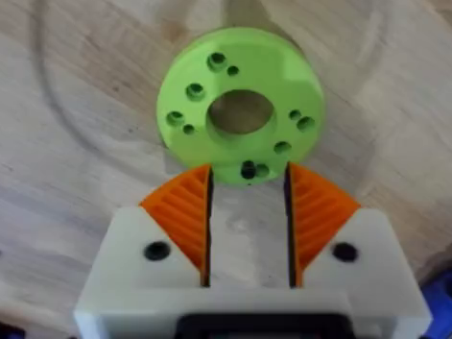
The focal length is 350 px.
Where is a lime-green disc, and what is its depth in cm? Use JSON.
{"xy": [241, 59], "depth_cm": 16.6}
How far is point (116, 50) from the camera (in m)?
0.182
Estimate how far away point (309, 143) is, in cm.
20.3
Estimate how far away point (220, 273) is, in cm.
29.2
